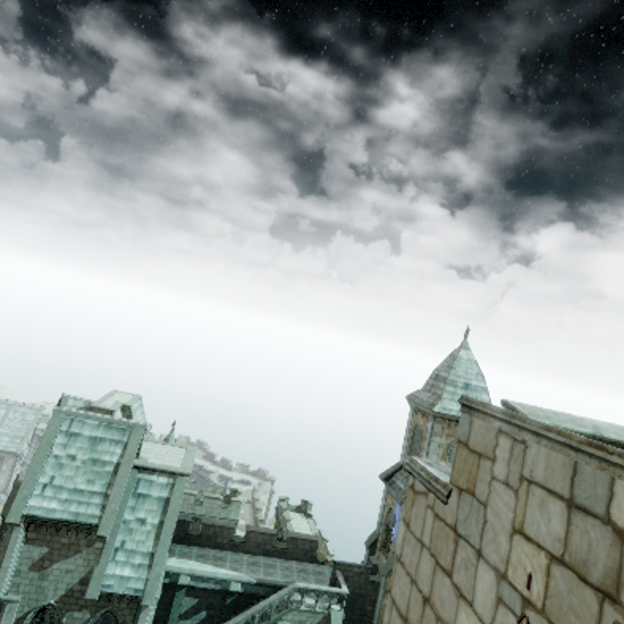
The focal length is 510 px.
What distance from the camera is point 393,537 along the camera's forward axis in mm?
37863

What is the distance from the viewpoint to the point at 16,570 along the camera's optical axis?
32.0 metres

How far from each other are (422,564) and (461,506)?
0.92 m

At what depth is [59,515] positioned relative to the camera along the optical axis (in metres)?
31.9

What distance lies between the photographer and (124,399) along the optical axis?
195ft

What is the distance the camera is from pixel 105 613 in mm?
32798

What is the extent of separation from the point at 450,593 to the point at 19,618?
35.2 m

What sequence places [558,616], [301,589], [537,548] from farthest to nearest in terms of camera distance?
[301,589]
[537,548]
[558,616]

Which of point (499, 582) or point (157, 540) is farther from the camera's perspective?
point (157, 540)

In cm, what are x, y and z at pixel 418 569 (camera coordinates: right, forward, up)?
(108, 527, -245)

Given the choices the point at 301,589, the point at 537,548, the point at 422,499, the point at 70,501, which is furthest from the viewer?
the point at 301,589

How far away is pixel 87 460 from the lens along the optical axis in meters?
33.4

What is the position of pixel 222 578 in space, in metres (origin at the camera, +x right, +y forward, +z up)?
(-5.47, 36.45, -16.93)

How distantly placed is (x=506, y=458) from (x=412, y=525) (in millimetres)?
1868

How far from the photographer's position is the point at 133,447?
1341 inches

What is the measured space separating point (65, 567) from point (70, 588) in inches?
44.9

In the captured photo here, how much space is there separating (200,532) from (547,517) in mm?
40313

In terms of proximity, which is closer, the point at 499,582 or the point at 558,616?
the point at 558,616

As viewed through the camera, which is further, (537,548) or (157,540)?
(157,540)

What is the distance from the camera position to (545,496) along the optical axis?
360 centimetres

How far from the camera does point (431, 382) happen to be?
40.3m

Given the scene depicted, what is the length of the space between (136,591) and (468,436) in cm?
3325

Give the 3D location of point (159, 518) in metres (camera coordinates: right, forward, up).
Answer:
(-9.10, 34.34, -12.39)
